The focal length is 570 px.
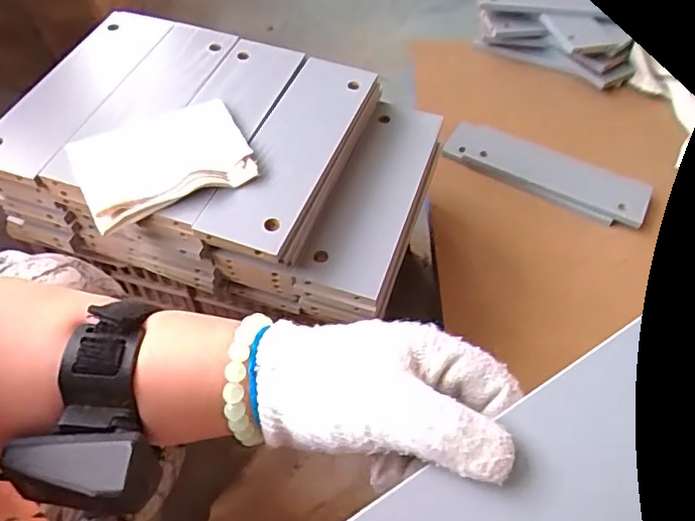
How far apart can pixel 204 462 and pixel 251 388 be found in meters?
0.623

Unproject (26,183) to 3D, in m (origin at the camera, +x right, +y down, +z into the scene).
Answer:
(-0.310, -0.074, 0.549)

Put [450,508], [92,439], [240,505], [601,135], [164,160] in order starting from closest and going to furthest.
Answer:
[450,508], [92,439], [164,160], [240,505], [601,135]

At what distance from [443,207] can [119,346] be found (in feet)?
2.009

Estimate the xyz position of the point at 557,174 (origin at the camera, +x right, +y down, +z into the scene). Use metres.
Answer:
(0.315, -0.129, 0.853)

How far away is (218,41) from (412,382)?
21.61 inches

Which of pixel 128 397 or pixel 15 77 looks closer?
pixel 128 397

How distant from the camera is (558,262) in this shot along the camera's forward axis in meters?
0.767

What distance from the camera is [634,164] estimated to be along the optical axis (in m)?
1.071

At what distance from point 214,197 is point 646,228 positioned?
1.972 feet

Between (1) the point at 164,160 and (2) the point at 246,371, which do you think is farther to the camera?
(1) the point at 164,160

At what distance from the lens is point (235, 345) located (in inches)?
10.59

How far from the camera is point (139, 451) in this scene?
0.855 ft

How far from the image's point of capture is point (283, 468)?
70.1 centimetres

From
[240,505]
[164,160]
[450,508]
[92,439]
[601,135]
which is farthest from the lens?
[601,135]

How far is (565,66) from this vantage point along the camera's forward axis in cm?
96.6

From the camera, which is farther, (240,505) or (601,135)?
(601,135)

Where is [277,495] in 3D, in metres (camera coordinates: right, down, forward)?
(-0.086, 0.289, 0.699)

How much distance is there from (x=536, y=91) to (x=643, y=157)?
9.10 inches

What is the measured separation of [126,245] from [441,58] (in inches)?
28.67

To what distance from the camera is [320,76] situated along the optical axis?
64.1 centimetres

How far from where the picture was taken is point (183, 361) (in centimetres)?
26.8

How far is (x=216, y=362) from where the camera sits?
10.51 inches
